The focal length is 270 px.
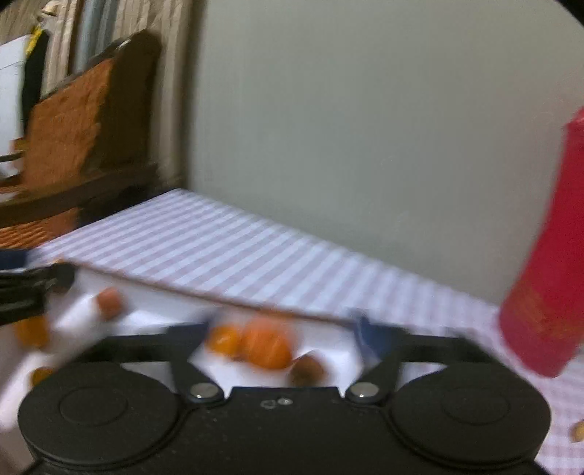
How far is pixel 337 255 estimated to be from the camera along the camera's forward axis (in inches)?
16.40

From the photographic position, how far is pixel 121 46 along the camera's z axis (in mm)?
388

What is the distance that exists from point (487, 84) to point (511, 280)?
302 mm

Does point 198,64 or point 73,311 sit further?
point 198,64

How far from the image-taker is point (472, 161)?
314 millimetres

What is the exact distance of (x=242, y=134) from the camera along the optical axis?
510 mm

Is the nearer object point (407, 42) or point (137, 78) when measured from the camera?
point (407, 42)

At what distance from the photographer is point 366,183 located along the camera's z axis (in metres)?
0.417

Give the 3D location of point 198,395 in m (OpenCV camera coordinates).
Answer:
(-0.020, 0.034, 0.054)

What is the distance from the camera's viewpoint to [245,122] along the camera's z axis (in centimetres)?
49.5

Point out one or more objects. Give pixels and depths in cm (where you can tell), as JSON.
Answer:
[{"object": "large mandarin", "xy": [268, 345], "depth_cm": 20.8}, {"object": "red thermos", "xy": [551, 263]}, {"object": "loose fruit", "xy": [579, 431]}, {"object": "brown fruit", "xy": [307, 369], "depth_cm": 19.6}]

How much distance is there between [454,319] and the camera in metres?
0.300

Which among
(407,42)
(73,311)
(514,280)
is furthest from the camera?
(514,280)

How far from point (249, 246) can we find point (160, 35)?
54.2 centimetres

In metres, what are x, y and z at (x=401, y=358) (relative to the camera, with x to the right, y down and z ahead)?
(0.034, 0.033, 0.072)

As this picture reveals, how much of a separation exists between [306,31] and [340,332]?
18.50 inches

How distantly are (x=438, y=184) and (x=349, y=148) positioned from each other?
0.500ft

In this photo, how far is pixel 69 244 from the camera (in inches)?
13.28
